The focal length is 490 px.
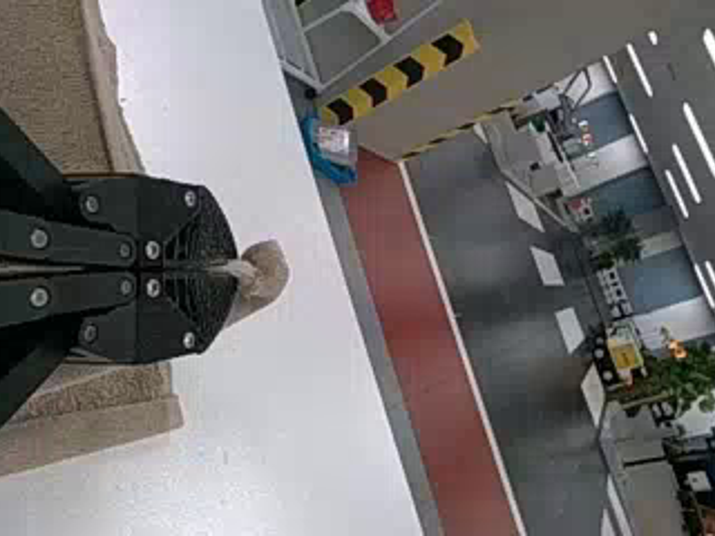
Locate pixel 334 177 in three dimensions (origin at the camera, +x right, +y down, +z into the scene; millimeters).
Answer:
(-100, -406, 2190)

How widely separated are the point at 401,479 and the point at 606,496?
569.6cm

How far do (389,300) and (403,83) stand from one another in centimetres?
99.3

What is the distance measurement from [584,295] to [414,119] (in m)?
8.529

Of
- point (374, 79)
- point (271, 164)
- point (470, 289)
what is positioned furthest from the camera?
point (470, 289)

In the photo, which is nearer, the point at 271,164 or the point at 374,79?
the point at 271,164

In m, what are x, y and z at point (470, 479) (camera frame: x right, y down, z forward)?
(0.565, 1.054, 2.377)

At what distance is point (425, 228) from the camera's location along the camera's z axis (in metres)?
3.130

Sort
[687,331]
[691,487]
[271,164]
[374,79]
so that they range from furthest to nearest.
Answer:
[687,331]
[691,487]
[374,79]
[271,164]

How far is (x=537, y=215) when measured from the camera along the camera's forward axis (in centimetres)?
814.6

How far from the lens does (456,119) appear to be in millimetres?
2597

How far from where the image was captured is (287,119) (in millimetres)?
426

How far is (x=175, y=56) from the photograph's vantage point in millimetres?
339

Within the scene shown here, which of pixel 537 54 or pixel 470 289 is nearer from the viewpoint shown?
pixel 537 54

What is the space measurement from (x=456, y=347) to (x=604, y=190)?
12264mm

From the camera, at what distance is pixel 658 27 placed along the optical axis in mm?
2231

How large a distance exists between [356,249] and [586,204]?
42.424 ft

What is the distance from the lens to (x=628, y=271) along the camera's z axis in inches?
525.09

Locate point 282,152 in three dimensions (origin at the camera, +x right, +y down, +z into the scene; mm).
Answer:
(-60, -94, 401)

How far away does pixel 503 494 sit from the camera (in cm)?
267.2

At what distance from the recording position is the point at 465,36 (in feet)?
6.437

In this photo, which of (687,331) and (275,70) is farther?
(687,331)

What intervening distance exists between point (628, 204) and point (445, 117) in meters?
12.518
